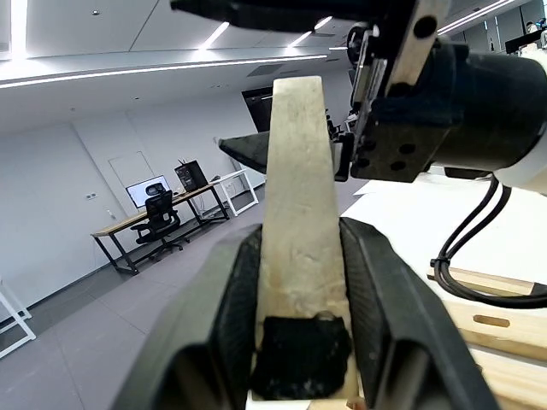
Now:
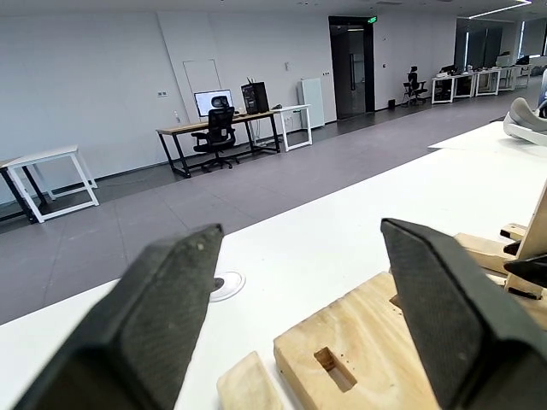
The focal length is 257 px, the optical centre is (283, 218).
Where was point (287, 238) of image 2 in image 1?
hidden
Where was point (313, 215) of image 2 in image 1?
hidden
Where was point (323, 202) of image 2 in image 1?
hidden
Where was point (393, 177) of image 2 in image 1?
hidden
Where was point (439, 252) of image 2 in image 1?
on the gripper
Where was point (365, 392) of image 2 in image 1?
out of view
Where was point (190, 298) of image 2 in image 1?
on the gripper
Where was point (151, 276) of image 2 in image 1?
on the gripper
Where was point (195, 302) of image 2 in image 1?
on the gripper
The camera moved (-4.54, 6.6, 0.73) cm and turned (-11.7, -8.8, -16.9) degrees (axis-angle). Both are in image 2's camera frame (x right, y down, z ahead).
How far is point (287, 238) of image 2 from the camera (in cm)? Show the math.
Same point in image 1: hidden, so can't triangulate
Estimated depth ≈ 42.9 cm
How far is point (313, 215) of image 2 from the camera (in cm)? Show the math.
Same point in image 1: hidden, so can't triangulate
Estimated depth ≈ 49.7 cm
